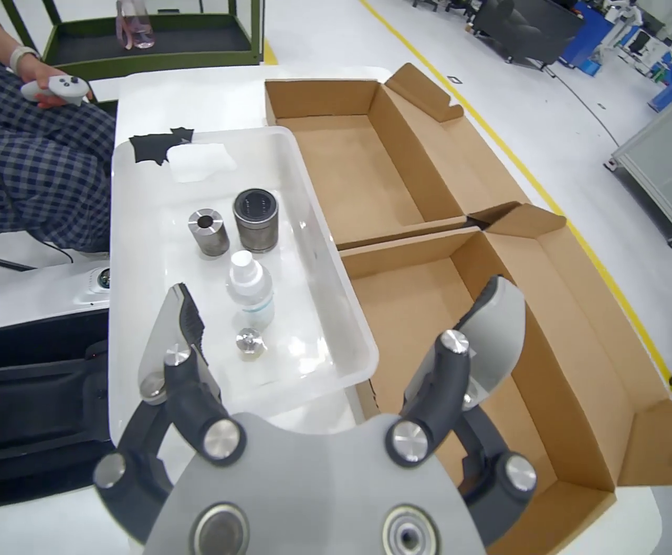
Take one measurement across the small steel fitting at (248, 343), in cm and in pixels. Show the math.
Actual span ~ 2.3 cm
Edge pixels: (239, 348), (261, 337)
Apparent span = sqrt((261 - 239)**2 + (348 - 337)**2) = 25 px
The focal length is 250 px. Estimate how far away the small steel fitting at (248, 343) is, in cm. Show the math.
Depth = focal length * actual span / apparent span = 250 * 2.3 / 25 = 23.0 cm
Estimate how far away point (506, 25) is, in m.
2.620
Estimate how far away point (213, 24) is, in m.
0.952
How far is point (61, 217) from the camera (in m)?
0.482
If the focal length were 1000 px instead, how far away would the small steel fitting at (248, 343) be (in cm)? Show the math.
Depth = focal length * actual span / apparent span = 1000 * 2.3 / 25 = 92.0 cm
